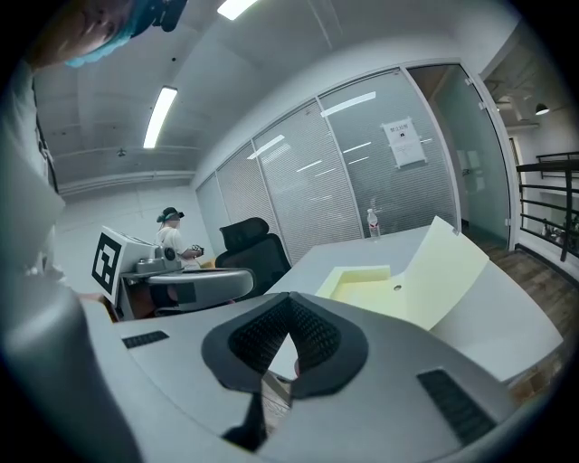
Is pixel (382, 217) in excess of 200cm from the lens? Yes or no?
no
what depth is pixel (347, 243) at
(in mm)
939mm
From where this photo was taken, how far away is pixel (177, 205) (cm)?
233.8cm
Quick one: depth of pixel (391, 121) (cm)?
89.5cm
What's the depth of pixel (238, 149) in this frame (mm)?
1770mm
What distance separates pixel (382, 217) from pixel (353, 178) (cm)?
47.3cm
